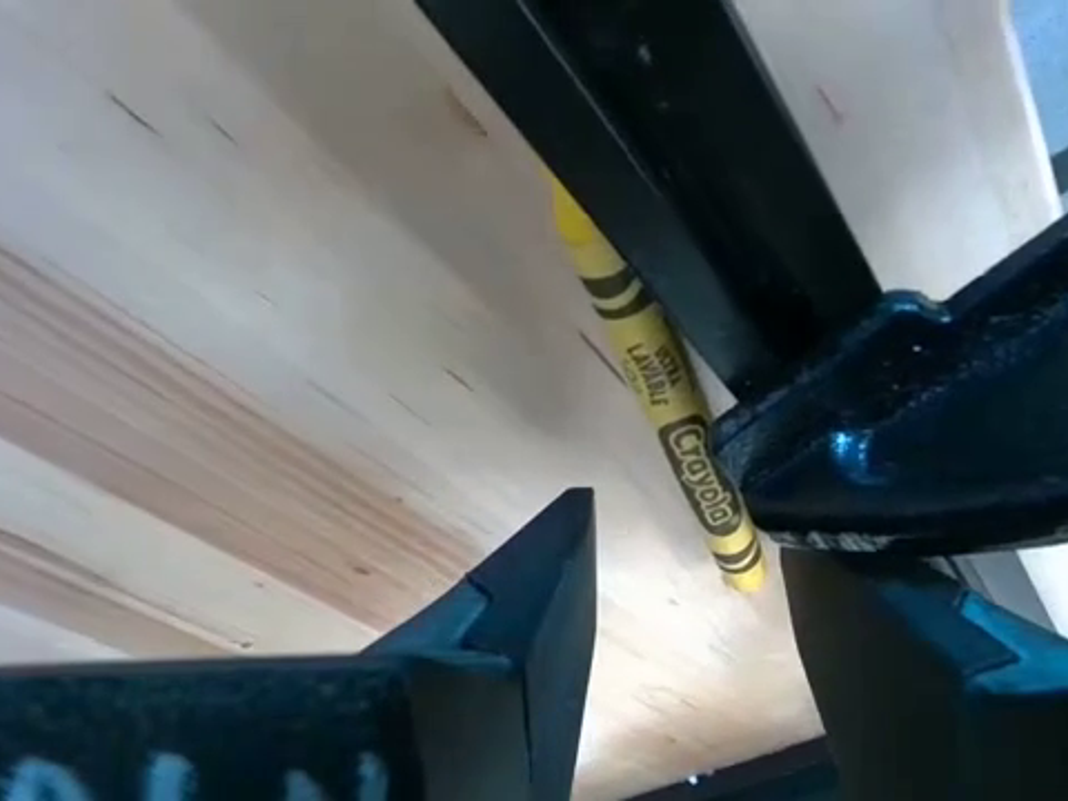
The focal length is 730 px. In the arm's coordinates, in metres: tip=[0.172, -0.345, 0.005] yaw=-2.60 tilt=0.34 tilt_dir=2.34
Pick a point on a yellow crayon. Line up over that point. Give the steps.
Yellow crayon: at (646, 381)
Spot straight below the gripper: (703, 486)
Gap right in the picture ~ -0.009 m
Gap up in the picture ~ 0.022 m
Picture right, in the arm's axes = (cos(yaw), sin(yaw)) = (cos(-2.60), sin(-2.60)) = (-0.857, -0.516)
Picture up, in the arm's axes = (-sin(yaw), cos(yaw)) = (0.516, -0.857)
Move = gap right * picture right + gap up * picture up = -0.009 * (-0.857, -0.516) + 0.022 * (0.516, -0.857) = (0.019, -0.014) m
Goal = tip + move = (0.172, -0.345) + (0.019, -0.014) = (0.191, -0.359) m
Distance to move = sqrt(0.019**2 + (-0.014)**2) = 0.024 m
Lined up already (within 0.02 m)? 0.024 >= 0.02, so no
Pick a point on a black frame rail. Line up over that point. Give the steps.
Black frame rail: at (650, 181)
Spot straight below the gripper: (703, 486)
Gap right in the picture ~ -0.010 m
Gap up in the picture ~ 0.056 m
Picture right, in the arm's axes = (cos(yaw), sin(yaw)) = (cos(-2.60), sin(-2.60)) = (-0.857, -0.516)
Picture up, in the arm's axes = (-sin(yaw), cos(yaw)) = (0.516, -0.857)
Move = gap right * picture right + gap up * picture up = -0.010 * (-0.857, -0.516) + 0.056 * (0.516, -0.857) = (0.037, -0.043) m
Goal = tip + move = (0.172, -0.345) + (0.037, -0.043) = (0.209, -0.388) m
Distance to move = sqrt(0.037**2 + (-0.043)**2) = 0.057 m
Lined up already (within 0.02 m)? 0.057 >= 0.02, so no
